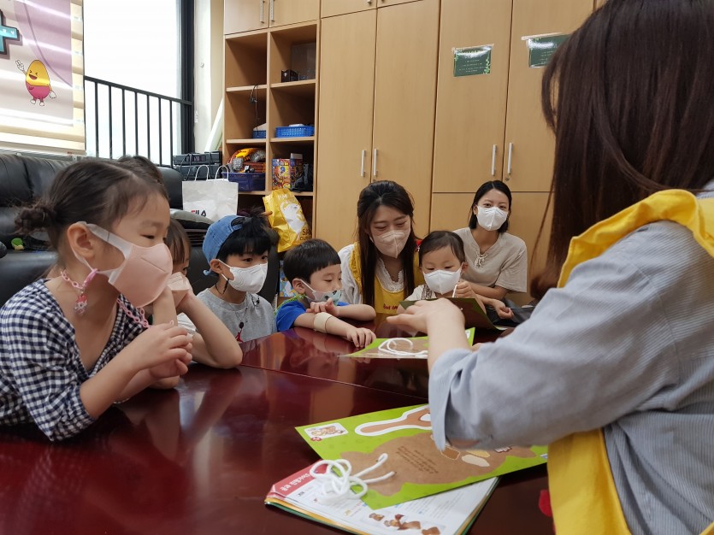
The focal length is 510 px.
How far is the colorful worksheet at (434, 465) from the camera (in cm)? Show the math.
Endpoints: (296, 429), (546, 462)
Actual span ≈ 30.5 cm
Span in the image = √((546 − 296)² + (462 − 429)²) = 252 px
Depth = focal length × actual span ÷ span in the image = 510 × 30.5 ÷ 252 = 61.7 cm
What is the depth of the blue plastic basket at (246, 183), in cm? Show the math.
Endpoints: (227, 178), (265, 178)
Actual span ≈ 28.2 cm
Span in the image = 265 − 227 = 38 px
Depth = focal length × actual span ÷ span in the image = 510 × 28.2 ÷ 38 = 378.5 cm
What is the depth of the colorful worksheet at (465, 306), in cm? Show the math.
Endpoints: (402, 310), (486, 314)
Actual span ≈ 20.2 cm
Span in the image = √((486 − 402)² + (314 − 310)²) = 84 px
Depth = focal length × actual span ÷ span in the image = 510 × 20.2 ÷ 84 = 122.6 cm
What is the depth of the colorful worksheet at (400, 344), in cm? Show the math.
Endpoints: (342, 356), (473, 342)
Actual span ≈ 28.8 cm
Span in the image = √((473 − 342)² + (356 − 342)²) = 132 px
Depth = focal length × actual span ÷ span in the image = 510 × 28.8 ÷ 132 = 111.3 cm
